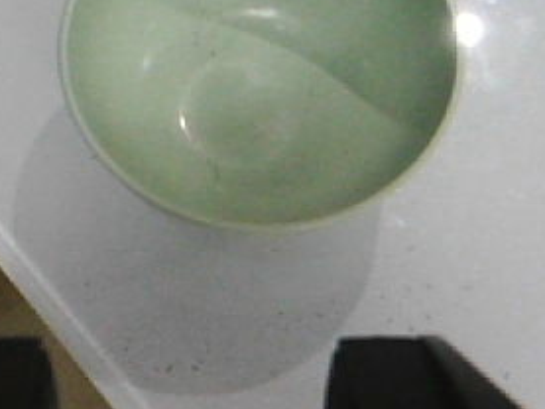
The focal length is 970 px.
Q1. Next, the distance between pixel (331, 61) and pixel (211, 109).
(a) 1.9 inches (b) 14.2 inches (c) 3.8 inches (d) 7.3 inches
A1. a

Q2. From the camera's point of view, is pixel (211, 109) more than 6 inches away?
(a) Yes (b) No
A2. a

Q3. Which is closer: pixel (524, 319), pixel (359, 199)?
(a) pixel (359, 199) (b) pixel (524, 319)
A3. a

